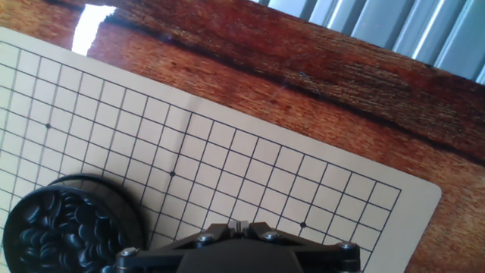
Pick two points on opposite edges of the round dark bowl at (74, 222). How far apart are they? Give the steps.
Actual size ≈ 12.7 cm
Edges: (6, 223), (142, 223)
Size in the image = 142 - 6 = 136 px
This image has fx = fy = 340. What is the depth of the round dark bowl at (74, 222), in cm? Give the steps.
Distance = focal length * actual size / size in the image = 340 * 12.7 / 136 = 31.8 cm
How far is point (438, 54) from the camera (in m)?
0.30
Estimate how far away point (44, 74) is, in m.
0.35
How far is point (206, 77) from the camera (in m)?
0.33
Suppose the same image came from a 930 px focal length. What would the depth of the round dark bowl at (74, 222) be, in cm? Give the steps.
Distance = focal length * actual size / size in the image = 930 * 12.7 / 136 = 86.8 cm
